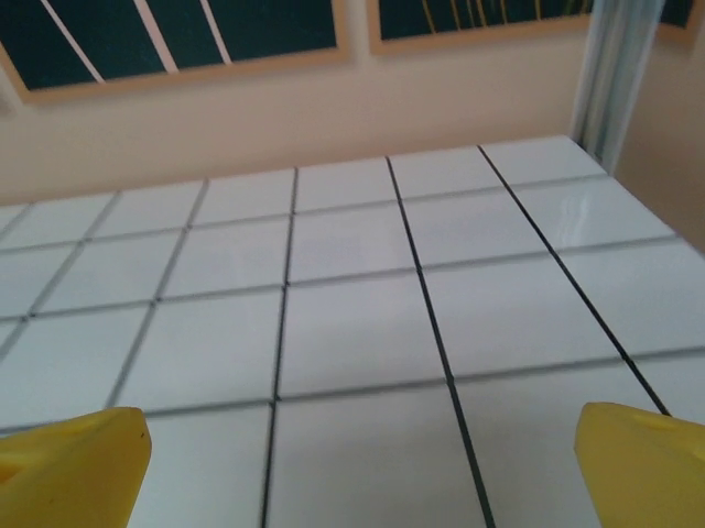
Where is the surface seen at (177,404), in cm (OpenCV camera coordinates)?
(-10.1, 7.9, 25.1)

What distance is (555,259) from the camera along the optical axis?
0.32 m

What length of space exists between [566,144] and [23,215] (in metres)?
0.58

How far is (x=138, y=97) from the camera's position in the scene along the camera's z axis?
43.7 centimetres

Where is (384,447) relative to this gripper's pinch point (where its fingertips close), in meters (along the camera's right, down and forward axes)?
(0.014, 0.055, 0.124)

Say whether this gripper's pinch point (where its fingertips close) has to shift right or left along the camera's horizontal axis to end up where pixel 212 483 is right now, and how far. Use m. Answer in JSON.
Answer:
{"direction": "left", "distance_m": 0.071}

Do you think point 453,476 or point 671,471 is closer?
point 671,471

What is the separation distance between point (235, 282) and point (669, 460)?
0.30 meters

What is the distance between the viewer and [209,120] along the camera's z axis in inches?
17.95

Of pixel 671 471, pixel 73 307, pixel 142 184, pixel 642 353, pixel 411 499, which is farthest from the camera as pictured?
pixel 142 184

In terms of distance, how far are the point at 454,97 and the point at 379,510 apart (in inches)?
16.02

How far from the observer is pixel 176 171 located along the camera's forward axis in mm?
487

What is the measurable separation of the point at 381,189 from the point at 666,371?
269 millimetres

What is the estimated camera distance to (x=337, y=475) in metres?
0.21

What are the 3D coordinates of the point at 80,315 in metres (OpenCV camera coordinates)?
(-0.204, 0.035, 0.324)

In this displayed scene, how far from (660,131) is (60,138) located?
1.972 ft

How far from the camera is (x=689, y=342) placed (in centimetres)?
24.6

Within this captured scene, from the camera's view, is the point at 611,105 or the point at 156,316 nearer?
the point at 156,316

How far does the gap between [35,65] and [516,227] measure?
46.9cm

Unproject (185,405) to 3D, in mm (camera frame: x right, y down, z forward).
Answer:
(-96, 79, 250)

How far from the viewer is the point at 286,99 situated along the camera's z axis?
450mm

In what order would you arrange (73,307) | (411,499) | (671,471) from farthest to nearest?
(73,307) → (411,499) → (671,471)

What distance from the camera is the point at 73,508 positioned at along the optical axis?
71mm

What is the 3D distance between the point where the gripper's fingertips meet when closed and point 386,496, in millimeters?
128

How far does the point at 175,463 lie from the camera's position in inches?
8.77

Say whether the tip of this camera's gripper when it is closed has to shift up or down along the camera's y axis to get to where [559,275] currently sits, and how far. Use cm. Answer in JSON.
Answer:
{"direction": "up", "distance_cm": 3.0}

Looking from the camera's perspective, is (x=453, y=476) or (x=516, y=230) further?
(x=516, y=230)
